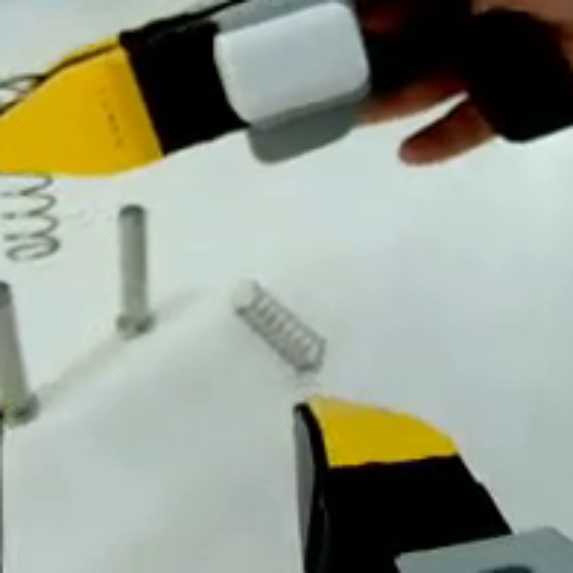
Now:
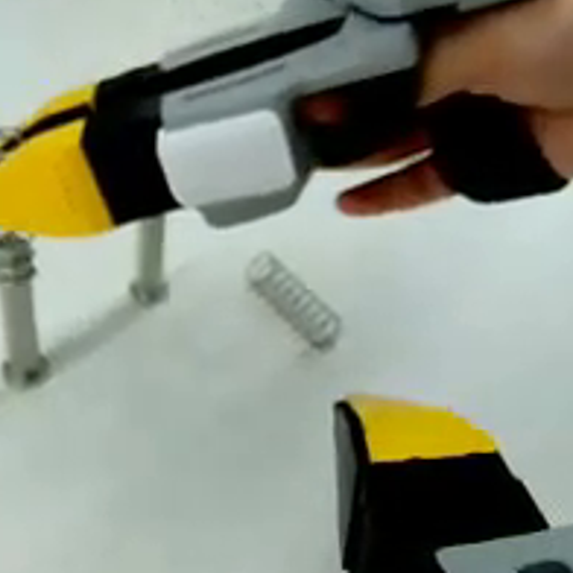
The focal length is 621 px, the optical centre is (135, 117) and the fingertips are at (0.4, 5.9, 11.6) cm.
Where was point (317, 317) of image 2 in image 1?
[302, 341]
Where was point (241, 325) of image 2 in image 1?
[227, 352]
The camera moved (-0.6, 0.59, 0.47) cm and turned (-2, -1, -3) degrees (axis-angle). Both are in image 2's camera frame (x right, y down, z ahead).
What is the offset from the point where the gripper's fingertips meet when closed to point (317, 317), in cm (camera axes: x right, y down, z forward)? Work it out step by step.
Match in image 1: (302, 341)
Lens distortion: too large to triangulate
Estimated depth ≈ 23.1 cm
Right of the camera ≈ 7.3 cm
Down from the camera ≈ 8.0 cm
From the fingertips = (right, down, depth) - fingertips = (7.3, 8.0, 23.1) - (0.4, 5.9, 11.6) = (6.9, 2.1, 11.5) cm
Would closing now pinch that exact spot? no
